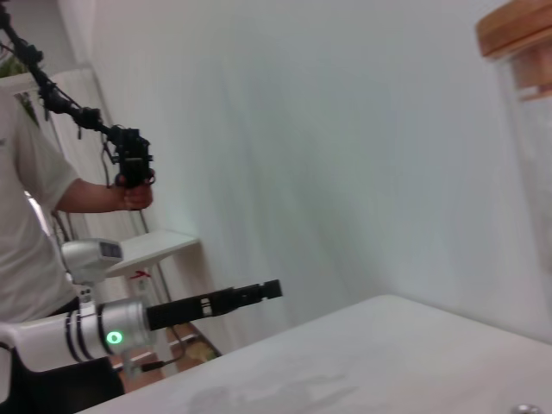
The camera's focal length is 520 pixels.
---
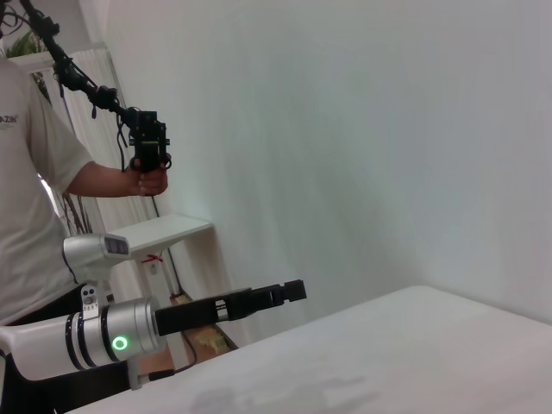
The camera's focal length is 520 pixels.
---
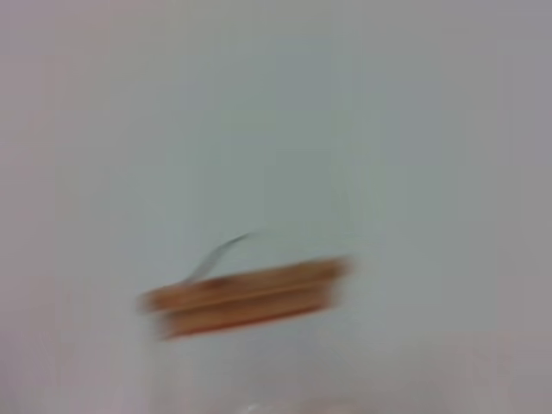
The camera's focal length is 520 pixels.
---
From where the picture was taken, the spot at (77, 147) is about 38.5 centimeters away.
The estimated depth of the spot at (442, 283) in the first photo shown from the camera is 80.9 centimeters.
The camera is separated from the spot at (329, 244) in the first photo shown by 109.0 centimeters.
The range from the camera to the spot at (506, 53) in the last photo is 37.6 centimeters.
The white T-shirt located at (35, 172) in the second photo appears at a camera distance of 115.7 centimeters.
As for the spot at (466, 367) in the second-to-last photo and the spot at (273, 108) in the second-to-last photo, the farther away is the spot at (273, 108) in the second-to-last photo.
